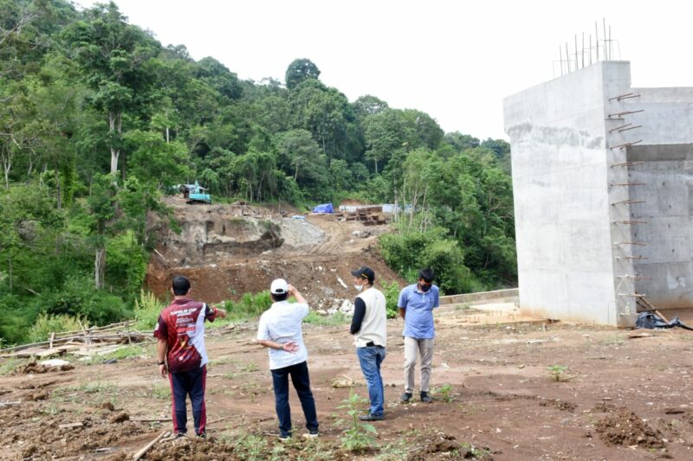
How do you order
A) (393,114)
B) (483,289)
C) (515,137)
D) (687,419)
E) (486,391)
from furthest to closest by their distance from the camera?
(393,114) → (483,289) → (515,137) → (486,391) → (687,419)

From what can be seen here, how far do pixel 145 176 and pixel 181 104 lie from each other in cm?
2614

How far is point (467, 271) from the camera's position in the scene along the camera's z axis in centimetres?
3850

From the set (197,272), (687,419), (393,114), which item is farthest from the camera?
(393,114)

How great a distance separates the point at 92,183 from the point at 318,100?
4001 cm

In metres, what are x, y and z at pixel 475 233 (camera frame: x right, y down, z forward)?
(8.92, 0.24, 42.50)

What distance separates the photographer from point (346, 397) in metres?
8.50

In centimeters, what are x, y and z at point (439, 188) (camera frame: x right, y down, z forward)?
(630, -287, 4144)

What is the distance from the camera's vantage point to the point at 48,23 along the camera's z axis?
5022 cm

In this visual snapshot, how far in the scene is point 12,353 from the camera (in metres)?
16.0

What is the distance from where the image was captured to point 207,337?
18.4 meters

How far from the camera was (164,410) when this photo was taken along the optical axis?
8.14 metres

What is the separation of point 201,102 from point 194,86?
151 centimetres

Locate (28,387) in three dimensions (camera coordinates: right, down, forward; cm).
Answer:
(-558, 276, 1073)

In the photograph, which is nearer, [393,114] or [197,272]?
[197,272]

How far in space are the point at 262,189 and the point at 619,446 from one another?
45.7 meters

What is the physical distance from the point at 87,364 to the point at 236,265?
700 inches

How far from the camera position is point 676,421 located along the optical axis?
21.3 feet

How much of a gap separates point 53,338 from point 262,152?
3410 cm

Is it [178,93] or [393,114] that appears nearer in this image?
[178,93]

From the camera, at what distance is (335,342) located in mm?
15672

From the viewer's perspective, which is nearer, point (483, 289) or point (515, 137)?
point (515, 137)

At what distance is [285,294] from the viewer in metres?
6.14
